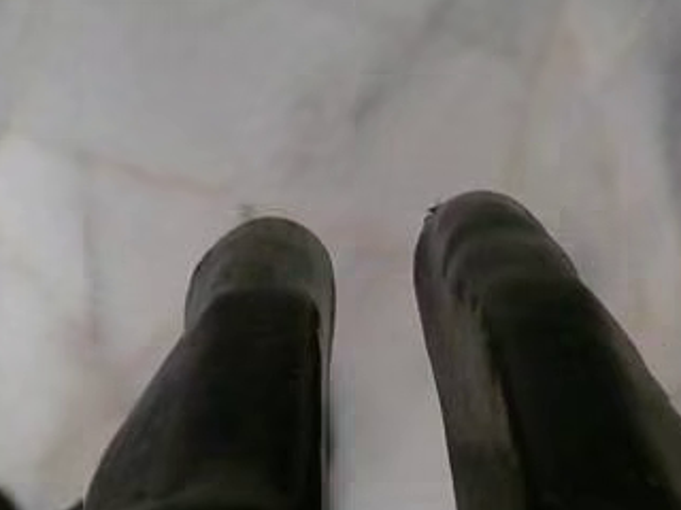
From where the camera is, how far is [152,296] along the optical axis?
642 millimetres

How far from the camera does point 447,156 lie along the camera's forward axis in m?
0.64

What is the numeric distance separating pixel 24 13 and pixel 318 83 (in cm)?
22.5

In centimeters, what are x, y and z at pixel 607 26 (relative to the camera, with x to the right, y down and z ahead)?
(19.8, -16.9, 63.8)

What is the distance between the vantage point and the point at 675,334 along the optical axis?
24.86 inches

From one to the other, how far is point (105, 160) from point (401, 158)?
220 mm

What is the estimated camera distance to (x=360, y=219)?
0.64 metres

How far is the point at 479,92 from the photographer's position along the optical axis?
638 millimetres

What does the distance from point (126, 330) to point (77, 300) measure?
4.3 centimetres

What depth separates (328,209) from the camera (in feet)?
2.09

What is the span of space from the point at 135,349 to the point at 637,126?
40.9 centimetres

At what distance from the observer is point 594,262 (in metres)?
0.63

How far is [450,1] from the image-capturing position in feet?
2.10

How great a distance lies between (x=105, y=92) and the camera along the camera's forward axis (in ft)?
2.12

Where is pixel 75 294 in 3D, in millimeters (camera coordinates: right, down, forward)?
(-199, 30, 645)

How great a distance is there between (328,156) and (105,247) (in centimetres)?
18.0

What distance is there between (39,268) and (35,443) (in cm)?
13.2

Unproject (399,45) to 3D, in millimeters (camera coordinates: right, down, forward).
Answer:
(43, -154, 639)
